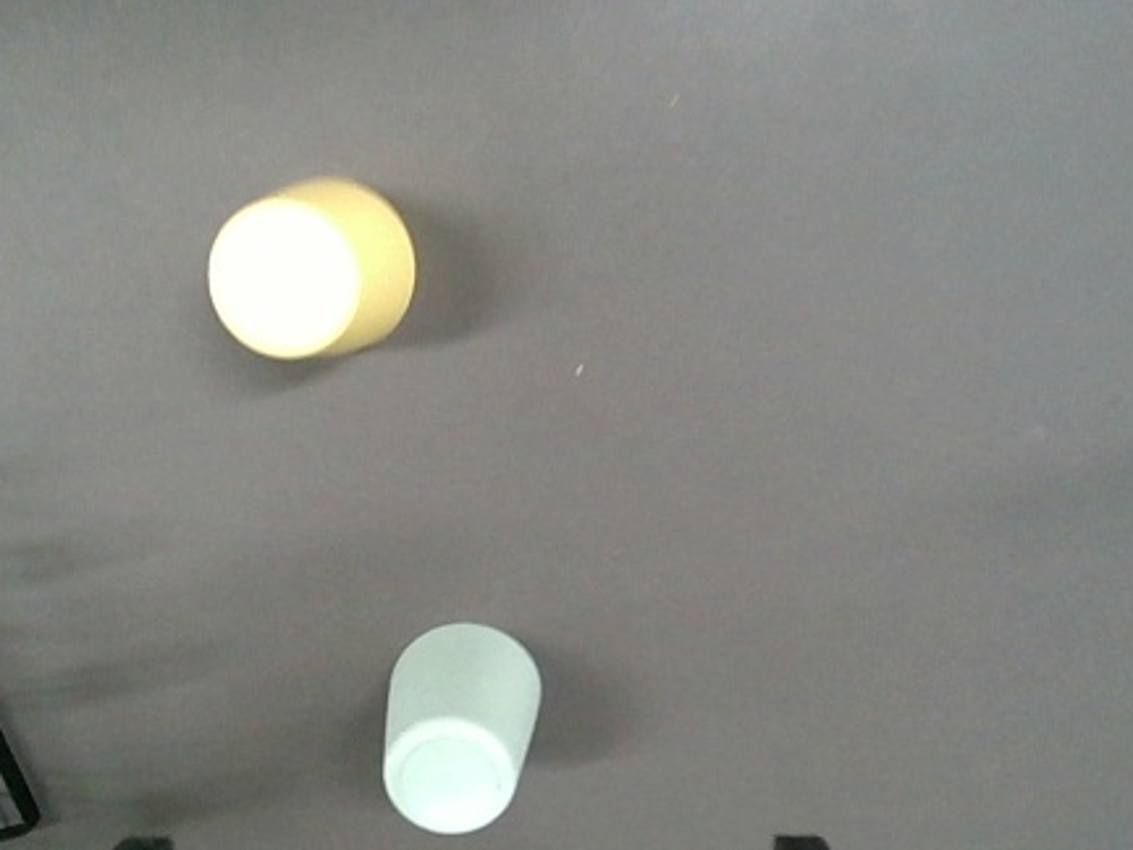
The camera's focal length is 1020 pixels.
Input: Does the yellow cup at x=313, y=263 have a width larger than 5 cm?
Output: yep
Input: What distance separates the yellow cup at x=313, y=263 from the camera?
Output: approximately 37.1 cm
